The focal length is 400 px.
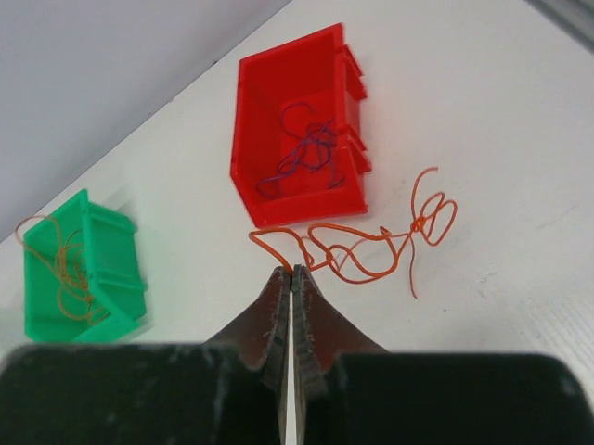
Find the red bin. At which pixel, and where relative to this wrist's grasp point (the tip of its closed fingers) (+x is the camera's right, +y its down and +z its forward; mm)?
[301,130], offset (7, -124, 308)

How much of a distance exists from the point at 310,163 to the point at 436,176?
133mm

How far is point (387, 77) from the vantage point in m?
0.44

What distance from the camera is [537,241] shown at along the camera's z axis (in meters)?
0.32

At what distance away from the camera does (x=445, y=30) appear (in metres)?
0.42

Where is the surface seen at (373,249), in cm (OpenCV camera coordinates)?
(7.3, 2.6, 38.2)

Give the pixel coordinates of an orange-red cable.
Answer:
(366, 243)

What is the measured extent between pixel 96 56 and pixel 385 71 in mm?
376

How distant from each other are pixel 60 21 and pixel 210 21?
182 mm

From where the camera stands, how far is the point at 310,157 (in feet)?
1.44

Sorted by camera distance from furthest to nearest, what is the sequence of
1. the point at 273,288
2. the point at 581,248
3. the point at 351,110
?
the point at 351,110 > the point at 581,248 > the point at 273,288

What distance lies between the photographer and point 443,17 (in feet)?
1.42

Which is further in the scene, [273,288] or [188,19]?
[188,19]

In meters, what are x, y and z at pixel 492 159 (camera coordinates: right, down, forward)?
(0.175, -0.056, 0.358)

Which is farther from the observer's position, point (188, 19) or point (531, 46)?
point (188, 19)

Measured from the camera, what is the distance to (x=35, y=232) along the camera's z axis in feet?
1.68

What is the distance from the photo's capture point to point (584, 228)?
1.015 feet

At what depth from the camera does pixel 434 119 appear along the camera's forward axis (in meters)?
0.40

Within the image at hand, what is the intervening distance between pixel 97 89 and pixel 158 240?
239 mm
